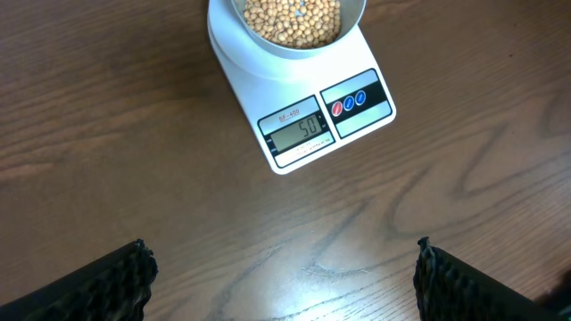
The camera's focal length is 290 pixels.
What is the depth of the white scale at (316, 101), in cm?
31.1
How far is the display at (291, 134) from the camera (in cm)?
30.8
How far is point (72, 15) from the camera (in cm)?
30.3
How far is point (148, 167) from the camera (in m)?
0.301
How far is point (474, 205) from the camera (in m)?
0.339
